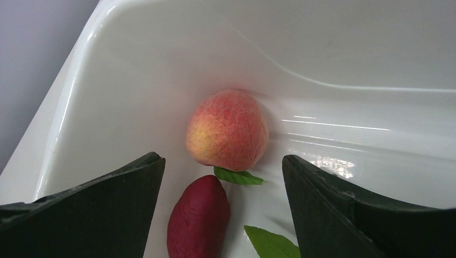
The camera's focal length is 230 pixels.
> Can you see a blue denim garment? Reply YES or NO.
NO.
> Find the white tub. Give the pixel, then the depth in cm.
(349,59), 13.0 centimetres
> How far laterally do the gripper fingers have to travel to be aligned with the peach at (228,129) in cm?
0.4 to the right
